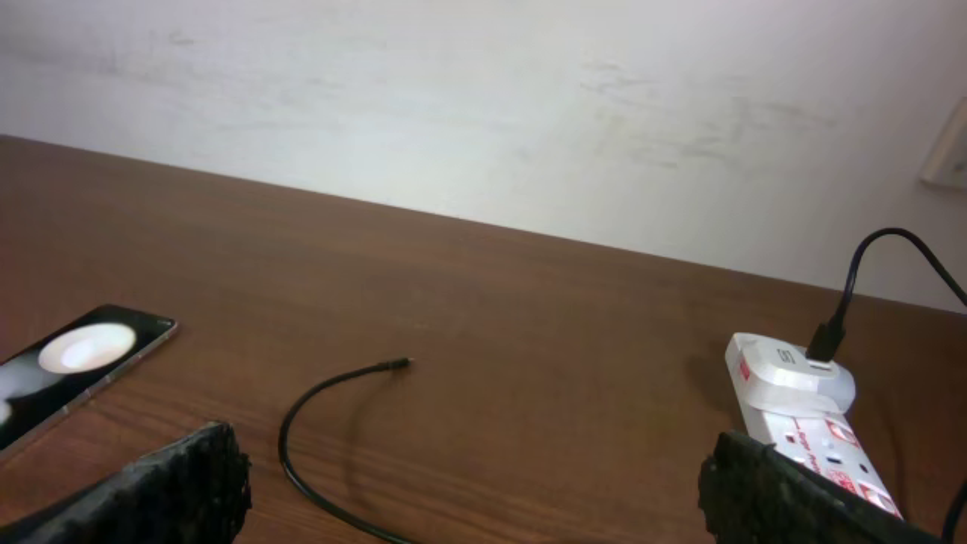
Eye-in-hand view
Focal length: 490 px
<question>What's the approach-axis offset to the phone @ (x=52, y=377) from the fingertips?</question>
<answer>19.0 centimeters forward.</answer>
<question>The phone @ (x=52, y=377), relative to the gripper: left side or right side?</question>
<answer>I'd say left.</answer>
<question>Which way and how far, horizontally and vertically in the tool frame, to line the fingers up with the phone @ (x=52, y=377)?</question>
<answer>Go 28.5 centimeters left and 12.7 centimeters down.</answer>
